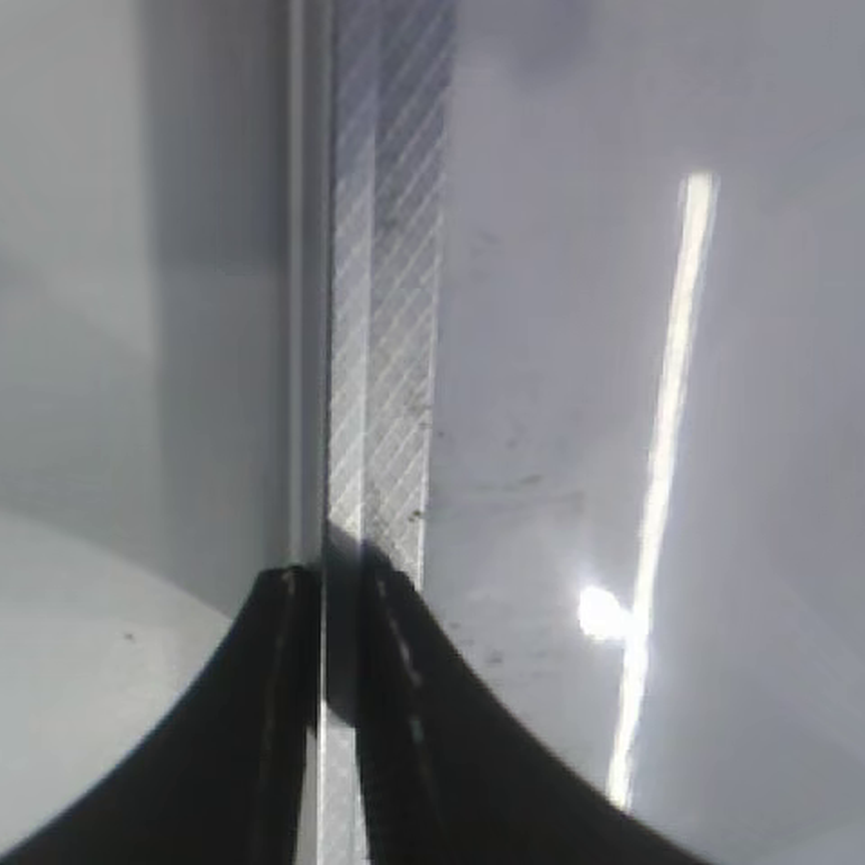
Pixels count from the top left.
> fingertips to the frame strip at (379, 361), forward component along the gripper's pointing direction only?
about 0.007 meters
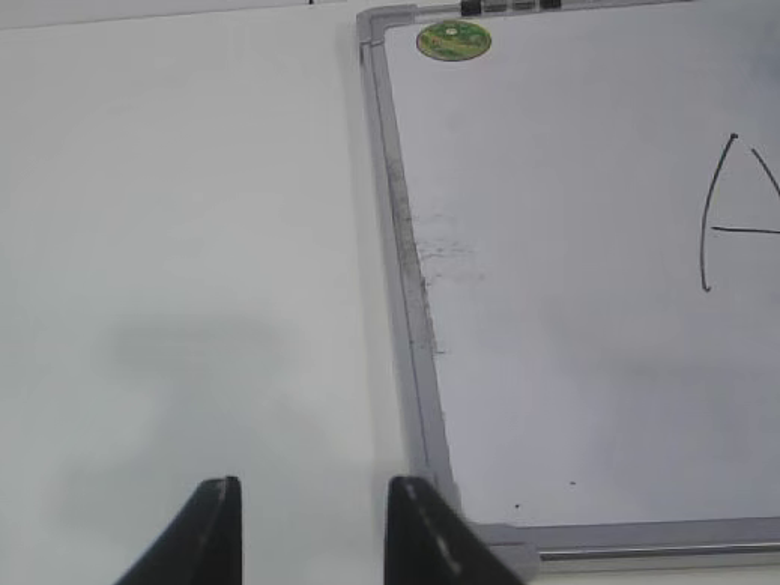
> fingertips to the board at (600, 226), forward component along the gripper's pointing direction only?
about 0.324 meters
